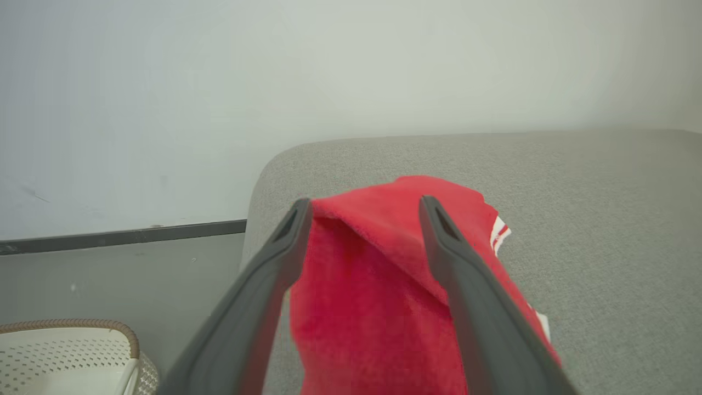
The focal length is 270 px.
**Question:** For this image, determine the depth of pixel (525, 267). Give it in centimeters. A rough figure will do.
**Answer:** 23 centimeters

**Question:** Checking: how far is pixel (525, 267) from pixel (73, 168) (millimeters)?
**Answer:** 789 millimeters

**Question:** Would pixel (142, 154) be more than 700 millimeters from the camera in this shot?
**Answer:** no

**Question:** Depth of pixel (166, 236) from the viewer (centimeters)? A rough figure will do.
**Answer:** 63 centimeters

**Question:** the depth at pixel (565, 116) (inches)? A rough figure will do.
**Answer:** 22 inches

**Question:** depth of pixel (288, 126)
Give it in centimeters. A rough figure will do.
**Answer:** 51 centimeters

